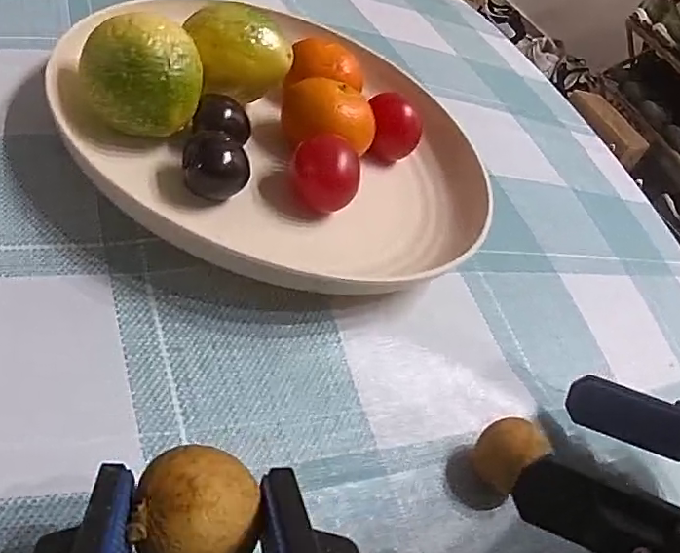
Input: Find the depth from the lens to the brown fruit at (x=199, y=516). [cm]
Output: 10.1 centimetres
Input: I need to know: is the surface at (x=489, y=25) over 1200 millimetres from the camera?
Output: No
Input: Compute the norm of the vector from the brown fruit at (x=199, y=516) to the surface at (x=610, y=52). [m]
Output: 2.331 metres
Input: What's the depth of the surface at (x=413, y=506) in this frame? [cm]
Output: 17.7 centimetres
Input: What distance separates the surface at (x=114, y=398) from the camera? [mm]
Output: 157 millimetres
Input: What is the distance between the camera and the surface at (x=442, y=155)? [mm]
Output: 298 millimetres
